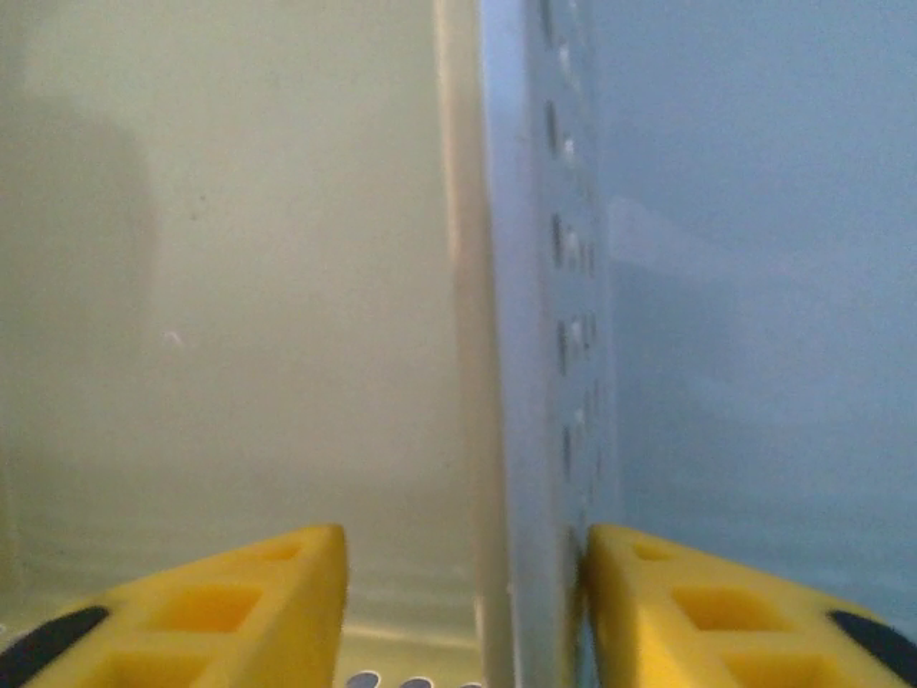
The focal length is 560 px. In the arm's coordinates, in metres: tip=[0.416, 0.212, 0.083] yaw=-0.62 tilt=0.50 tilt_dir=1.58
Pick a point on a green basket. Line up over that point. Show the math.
Green basket: at (229, 285)
Where the gripper would land: (534, 458)
Error right in the picture ≈ -0.093 m
Error up in the picture ≈ 0.047 m
Picture right, in the arm's axes = (cos(yaw), sin(yaw)) = (cos(-0.62), sin(-0.62)) = (0.814, -0.581)
Picture up, in the arm's axes = (-sin(yaw), cos(yaw)) = (0.581, 0.814)
Move = error right · picture right + error up · picture up = -0.093 · (0.814, -0.581) + 0.047 · (0.581, 0.814) = (-0.048, 0.092) m
New position = tip + move = (0.416, 0.212) + (-0.048, 0.092) = (0.368, 0.304) m
Distance to move = √((-0.048)² + 0.092²) = 0.104 m
Already lined up (within 0.02 m)? 0.104 ≥ 0.02, so no
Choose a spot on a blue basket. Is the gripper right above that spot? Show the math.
Blue basket: at (747, 285)
Where the gripper would land: (534, 458)
Error right in the picture ≈ 0.051 m
Error up in the picture ≈ 0.046 m
Picture right, in the arm's axes = (cos(yaw), sin(yaw)) = (cos(-0.62), sin(-0.62)) = (0.814, -0.581)
Picture up, in the arm's axes = (-sin(yaw), cos(yaw)) = (0.581, 0.814)
Move = error right · picture right + error up · picture up = 0.051 · (0.814, -0.581) + 0.046 · (0.581, 0.814) = (0.068, 0.008) m
New position = tip + move = (0.416, 0.212) + (0.068, 0.008) = (0.484, 0.220) m
Distance to move = √(0.068² + 0.008²) = 0.068 m
Lined up (within 0.02 m)? 0.068 ≥ 0.02, so no
